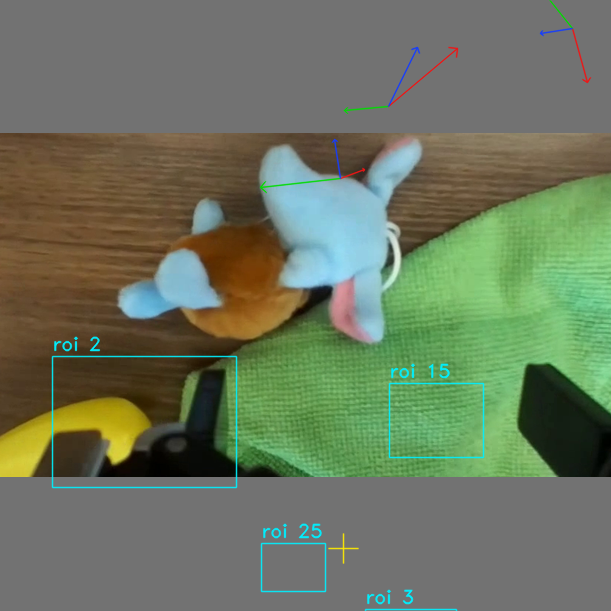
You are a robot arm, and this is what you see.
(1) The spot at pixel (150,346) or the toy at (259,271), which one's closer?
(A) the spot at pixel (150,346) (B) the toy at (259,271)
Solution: (B) the toy at (259,271)
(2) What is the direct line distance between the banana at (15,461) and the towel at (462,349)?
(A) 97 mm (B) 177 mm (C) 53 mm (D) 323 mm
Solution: (B) 177 mm
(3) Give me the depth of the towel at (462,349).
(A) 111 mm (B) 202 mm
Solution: (B) 202 mm
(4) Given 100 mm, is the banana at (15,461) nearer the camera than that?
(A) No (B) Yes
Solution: (A) No
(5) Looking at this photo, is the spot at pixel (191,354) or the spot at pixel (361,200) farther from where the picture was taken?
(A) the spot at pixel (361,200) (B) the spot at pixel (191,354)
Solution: (B) the spot at pixel (191,354)
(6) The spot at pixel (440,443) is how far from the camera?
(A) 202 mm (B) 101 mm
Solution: (A) 202 mm
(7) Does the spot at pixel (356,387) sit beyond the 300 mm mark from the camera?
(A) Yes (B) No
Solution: (B) No
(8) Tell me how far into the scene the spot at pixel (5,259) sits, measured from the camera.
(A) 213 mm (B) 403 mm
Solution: (A) 213 mm
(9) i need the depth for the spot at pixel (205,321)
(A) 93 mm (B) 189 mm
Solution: (B) 189 mm
